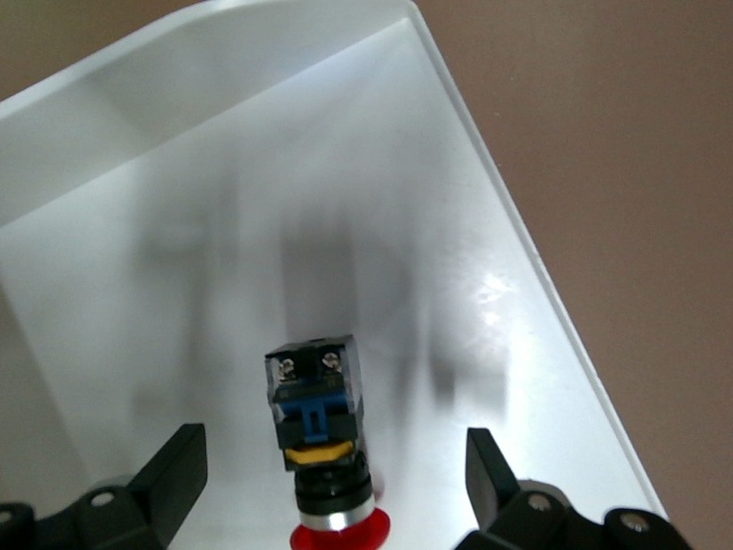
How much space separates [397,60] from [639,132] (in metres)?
0.226

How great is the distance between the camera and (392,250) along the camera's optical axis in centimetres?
18.1

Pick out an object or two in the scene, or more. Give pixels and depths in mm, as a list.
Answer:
- button (332, 453): 151 mm
- drawer floor (171, 229): 190 mm

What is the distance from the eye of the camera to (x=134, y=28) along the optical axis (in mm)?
243

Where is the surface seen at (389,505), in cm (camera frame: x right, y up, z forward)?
(0.9, -9.5, 18.3)

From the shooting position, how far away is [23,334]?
19.8cm

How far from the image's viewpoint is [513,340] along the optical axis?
177mm

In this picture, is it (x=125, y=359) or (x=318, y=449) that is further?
(x=125, y=359)

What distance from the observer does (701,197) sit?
1.011ft

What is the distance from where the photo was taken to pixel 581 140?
0.318 metres

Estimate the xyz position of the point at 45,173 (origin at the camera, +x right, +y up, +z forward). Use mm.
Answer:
(-128, 41, 173)

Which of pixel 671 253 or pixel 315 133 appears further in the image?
pixel 671 253

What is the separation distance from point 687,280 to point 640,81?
0.475 feet

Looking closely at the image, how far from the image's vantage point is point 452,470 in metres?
0.180

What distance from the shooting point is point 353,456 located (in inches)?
6.01

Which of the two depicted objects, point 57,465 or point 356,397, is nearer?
point 356,397

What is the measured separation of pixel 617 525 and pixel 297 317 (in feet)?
0.423

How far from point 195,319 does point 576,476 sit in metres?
0.170
